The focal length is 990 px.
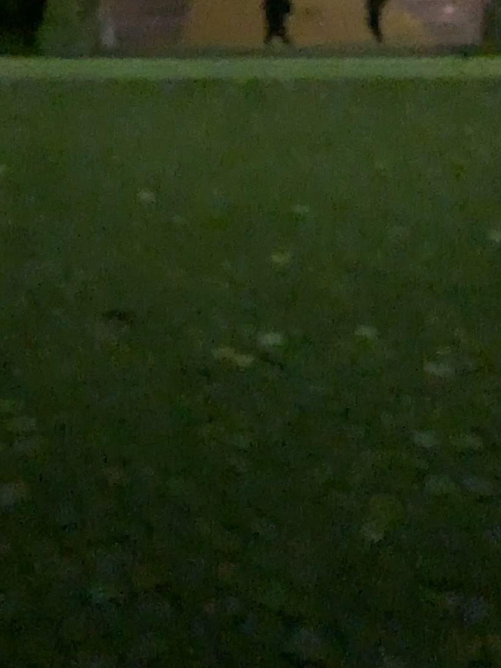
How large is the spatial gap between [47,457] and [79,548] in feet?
1.34

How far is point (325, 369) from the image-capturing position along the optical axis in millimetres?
3134

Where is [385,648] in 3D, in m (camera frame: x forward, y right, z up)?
(2.06, 0.27, -0.63)

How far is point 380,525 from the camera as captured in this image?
7.97ft

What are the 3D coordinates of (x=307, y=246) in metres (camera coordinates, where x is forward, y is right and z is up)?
(4.09, 0.24, 0.36)

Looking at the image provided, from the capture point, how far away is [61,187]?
4.85 meters

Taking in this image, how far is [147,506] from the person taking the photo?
250 cm

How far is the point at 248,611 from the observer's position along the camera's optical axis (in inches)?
85.1

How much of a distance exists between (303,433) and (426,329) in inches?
31.4

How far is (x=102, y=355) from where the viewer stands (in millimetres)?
3223

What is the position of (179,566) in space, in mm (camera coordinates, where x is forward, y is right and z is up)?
(2294, -160, -521)

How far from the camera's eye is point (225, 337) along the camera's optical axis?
335cm

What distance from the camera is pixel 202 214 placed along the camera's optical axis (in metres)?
4.47

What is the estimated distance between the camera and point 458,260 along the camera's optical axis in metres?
3.93
